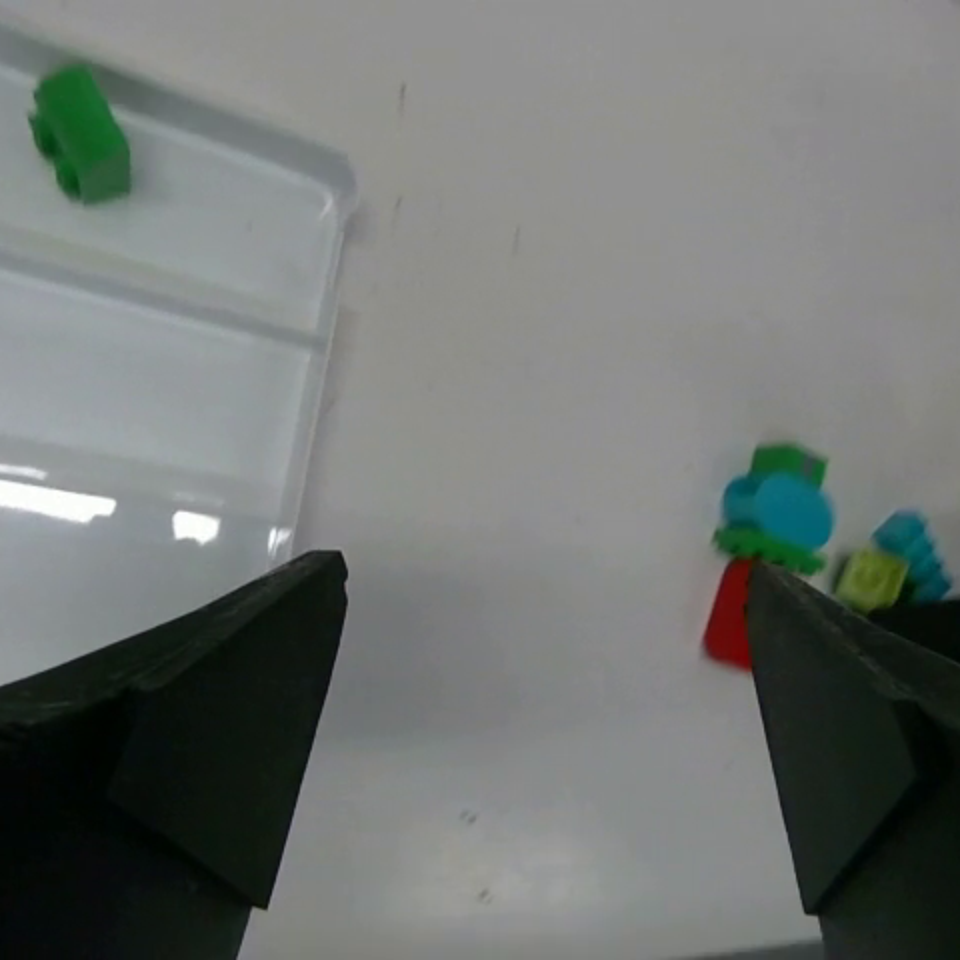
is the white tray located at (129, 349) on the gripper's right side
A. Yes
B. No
B.
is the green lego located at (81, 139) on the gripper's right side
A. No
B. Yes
A.
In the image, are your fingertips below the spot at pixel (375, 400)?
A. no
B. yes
B.
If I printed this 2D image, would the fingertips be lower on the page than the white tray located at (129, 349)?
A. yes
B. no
A.
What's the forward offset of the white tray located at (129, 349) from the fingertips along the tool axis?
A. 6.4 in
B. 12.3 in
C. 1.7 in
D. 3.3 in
A.
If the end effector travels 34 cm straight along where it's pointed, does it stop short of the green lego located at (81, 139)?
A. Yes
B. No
B.
